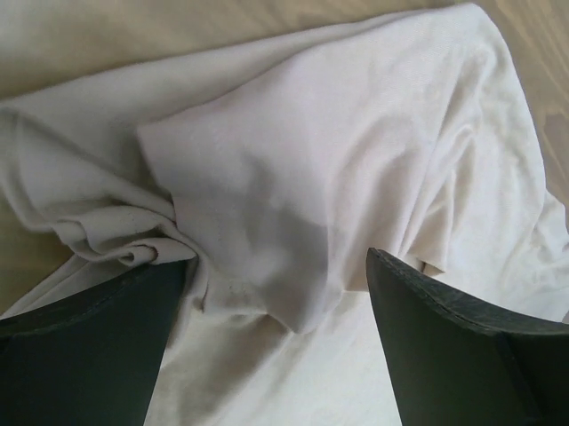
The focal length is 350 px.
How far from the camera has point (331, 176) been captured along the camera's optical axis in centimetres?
16.7

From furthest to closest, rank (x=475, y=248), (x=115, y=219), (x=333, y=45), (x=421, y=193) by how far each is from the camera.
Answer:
(x=475, y=248) → (x=421, y=193) → (x=333, y=45) → (x=115, y=219)

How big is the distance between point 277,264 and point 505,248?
0.793ft

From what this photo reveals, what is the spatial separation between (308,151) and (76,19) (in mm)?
94

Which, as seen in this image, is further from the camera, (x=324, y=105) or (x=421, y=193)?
(x=421, y=193)

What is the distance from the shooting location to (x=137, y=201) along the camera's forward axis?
0.127 m

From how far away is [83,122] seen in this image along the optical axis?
0.373 ft

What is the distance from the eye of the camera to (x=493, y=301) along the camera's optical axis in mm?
330

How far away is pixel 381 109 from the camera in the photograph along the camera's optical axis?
173mm

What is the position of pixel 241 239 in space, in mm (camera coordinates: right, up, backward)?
(-19, -9, -148)

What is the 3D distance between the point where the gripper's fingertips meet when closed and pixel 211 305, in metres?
0.036

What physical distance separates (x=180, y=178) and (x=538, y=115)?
0.283 m

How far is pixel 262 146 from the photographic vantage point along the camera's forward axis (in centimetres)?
13.8

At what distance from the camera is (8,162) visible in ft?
0.356

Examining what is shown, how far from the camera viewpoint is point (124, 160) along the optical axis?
12.4 centimetres

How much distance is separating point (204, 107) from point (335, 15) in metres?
0.075

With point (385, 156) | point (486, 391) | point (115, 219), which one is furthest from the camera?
point (385, 156)

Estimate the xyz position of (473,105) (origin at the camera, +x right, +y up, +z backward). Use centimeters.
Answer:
(11.3, 6.8, -20.8)

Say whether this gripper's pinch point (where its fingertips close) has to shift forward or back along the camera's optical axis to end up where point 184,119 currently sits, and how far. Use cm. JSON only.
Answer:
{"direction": "back", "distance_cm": 2.6}

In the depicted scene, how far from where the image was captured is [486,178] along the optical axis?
0.825 ft

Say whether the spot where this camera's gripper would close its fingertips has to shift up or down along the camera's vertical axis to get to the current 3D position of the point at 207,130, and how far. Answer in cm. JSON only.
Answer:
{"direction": "up", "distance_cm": 4.8}

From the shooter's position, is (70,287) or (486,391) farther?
(70,287)

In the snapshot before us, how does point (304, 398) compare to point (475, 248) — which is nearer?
point (304, 398)

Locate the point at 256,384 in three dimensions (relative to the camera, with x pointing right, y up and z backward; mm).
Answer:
(-17, -92, -191)

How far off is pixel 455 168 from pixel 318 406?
0.609ft

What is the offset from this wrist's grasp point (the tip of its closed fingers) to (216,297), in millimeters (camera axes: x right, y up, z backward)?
(-25, -19, -3)
